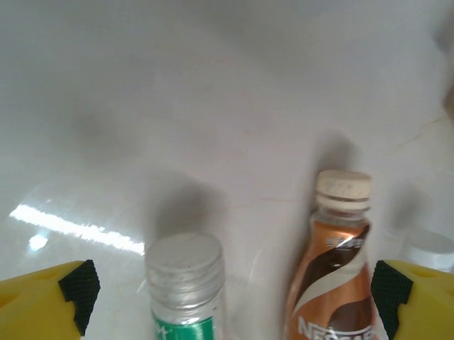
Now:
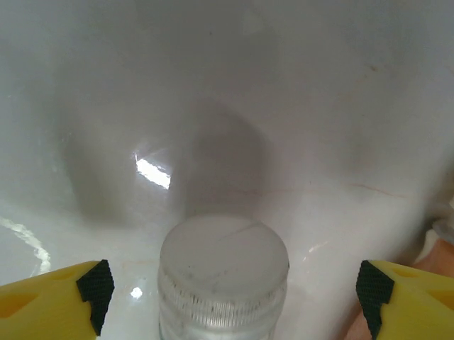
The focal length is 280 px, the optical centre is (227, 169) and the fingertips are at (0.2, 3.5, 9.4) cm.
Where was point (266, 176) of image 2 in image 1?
[203, 204]
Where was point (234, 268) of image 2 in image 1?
[190, 256]
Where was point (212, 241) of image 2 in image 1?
[175, 246]
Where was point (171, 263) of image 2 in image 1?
[153, 262]
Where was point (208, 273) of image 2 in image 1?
[176, 261]
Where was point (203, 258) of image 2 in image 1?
[171, 255]
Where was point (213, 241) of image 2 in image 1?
[176, 246]
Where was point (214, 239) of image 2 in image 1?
[176, 245]
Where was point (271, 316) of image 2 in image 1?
[215, 280]
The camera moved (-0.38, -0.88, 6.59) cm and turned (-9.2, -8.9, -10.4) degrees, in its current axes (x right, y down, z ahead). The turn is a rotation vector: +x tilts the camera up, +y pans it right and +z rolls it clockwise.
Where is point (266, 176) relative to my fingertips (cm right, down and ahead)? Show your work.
In image 1: (203, 204)
Lens distortion: small
Corrected for the turn = (203, 204) rotated by (9.2, 8.9, 10.4) degrees = (245, 158)
Parallax in x = 245 − 266 = -21 px
Pixels from centre = 245 − 227 = 18 px
Depth = (focal length × move right − pixels from centre × move ahead) ÷ parallax = (280 × (-0.38) − 18 × 6.59) ÷ (-21) = (-106.4 − 118.62) ÷ (-21) = -225.02 ÷ (-21) = 10.7 cm
Right of the camera = (x − centre x) × depth ÷ focal length = (266 − 227) × 10.7 ÷ 280 = 1.5 cm
Down from the camera = (y − centre y) × depth ÷ focal length = (176 − 169) × 10.7 ÷ 280 = 0.3 cm
Offset = (right, down, depth) − fingertips = (1.5, 0.3, 10.7) − (0.2, 3.5, 9.4) = (1.3, -3.2, 1.3) cm
Would closing now pinch that exact spot? no
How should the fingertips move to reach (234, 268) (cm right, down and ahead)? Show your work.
In image 1: (190, 256)
Lens distortion: small
Corrected for the turn = (190, 256) rotated by (9.2, 8.9, 10.4) degrees = (224, 204)
Parallax in y = 204 − 268 = -64 px
Pixels from centre = 204 − 169 = 35 px
Depth = (focal length × move down − pixels from centre × move ahead) ÷ parallax = (280 × (-0.88) − 35 × 6.59) ÷ (-64) = (-246.4 − 230.65) ÷ (-64) = -477.05 ÷ (-64) = 7.5 cm
Right of the camera = (x − centre x) × depth ÷ focal length = (234 − 227) × 7.5 ÷ 280 = 0.2 cm
Down from the camera = (y − centre y) × depth ÷ focal length = (268 − 169) × 7.5 ÷ 280 = 2.7 cm
Offset = (right, down, depth) − fingertips = (0.2, 2.7, 7.5) − (0.2, 3.5, 9.4) = (0.0, -0.8, -1.9) cm
Would closing now pinch that exact spot? maybe
